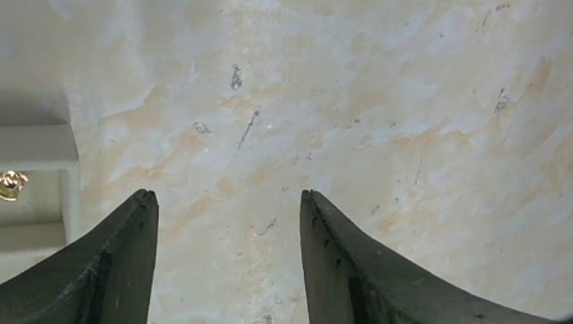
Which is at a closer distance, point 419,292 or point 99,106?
point 419,292

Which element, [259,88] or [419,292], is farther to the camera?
[259,88]

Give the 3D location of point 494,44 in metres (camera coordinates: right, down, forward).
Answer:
(0.102, -0.058, 0.273)

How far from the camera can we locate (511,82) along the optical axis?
0.292 metres

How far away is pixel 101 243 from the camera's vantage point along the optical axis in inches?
3.92

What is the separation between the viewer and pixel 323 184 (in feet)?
0.880

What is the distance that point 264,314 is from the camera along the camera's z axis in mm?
296

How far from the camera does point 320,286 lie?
4.53 inches

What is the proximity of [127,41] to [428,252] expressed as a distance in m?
0.221

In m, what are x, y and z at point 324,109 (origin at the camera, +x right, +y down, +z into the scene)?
(0.017, -0.024, 0.247)

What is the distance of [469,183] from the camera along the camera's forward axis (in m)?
0.316

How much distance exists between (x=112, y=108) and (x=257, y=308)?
14.3cm

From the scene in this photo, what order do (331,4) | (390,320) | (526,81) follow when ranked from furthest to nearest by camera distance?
1. (526,81)
2. (331,4)
3. (390,320)

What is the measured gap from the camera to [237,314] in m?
0.287

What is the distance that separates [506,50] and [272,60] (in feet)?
0.424

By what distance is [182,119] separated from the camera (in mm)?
218

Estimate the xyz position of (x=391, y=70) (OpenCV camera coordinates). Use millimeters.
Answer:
(48, -43, 253)

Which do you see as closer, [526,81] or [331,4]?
[331,4]

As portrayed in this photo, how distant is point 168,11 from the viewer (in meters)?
0.193

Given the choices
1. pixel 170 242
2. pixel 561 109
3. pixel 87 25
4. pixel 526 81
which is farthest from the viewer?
pixel 561 109

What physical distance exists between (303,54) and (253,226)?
8.7cm

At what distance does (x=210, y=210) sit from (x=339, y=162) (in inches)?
2.66

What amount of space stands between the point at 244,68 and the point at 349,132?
0.066 meters
